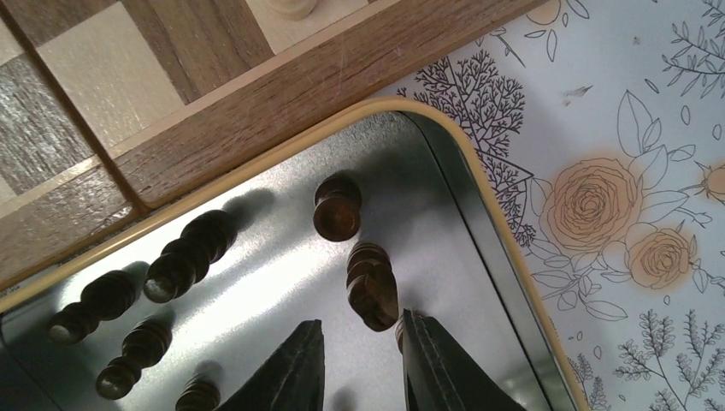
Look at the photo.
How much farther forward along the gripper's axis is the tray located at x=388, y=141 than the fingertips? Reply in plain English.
That'd be 0.057 m.

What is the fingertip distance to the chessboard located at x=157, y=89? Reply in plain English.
The chessboard located at x=157, y=89 is 0.091 m away.

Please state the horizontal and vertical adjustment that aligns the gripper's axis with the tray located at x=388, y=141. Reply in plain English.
You'd go 0.005 m right and 0.037 m up.

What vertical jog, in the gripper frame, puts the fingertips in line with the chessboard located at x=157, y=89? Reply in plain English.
It's 0.058 m up.

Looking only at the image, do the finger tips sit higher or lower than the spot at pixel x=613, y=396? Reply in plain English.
The finger tips are higher in the image.

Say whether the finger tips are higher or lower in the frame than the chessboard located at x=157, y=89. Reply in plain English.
The finger tips are lower in the frame.

